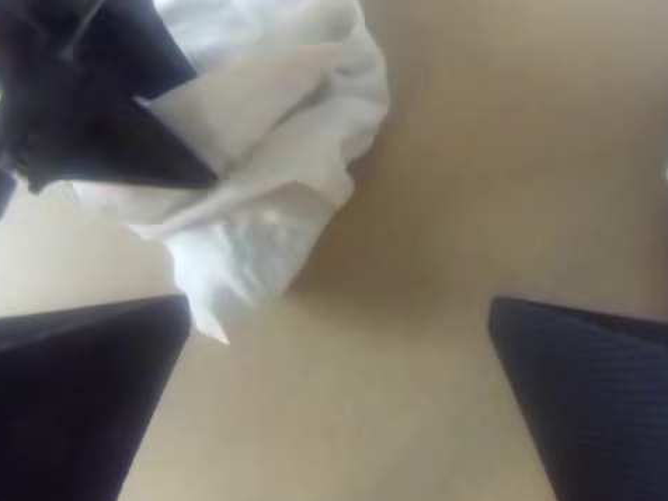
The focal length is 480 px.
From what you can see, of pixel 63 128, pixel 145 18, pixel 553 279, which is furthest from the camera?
pixel 553 279

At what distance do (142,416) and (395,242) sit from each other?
0.740ft

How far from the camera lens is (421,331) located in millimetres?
292

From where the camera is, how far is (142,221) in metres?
0.231

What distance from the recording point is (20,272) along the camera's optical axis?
0.313m

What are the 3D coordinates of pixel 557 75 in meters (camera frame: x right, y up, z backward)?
(0.157, 0.119, -0.294)

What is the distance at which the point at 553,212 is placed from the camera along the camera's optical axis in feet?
0.952

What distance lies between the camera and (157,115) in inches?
7.82

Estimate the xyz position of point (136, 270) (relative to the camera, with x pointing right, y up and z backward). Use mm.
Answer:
(-132, -16, -307)

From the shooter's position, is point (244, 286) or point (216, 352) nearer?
point (244, 286)

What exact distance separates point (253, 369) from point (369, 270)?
0.319ft

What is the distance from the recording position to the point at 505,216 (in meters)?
0.292

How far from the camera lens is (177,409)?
0.983ft

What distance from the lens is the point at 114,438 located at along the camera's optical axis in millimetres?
77

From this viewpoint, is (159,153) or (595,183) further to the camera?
(595,183)

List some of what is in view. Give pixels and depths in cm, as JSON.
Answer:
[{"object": "t-shirt", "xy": [258, 132], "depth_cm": 21.9}]

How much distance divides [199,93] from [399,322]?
0.177 m

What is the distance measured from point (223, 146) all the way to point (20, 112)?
0.095 meters
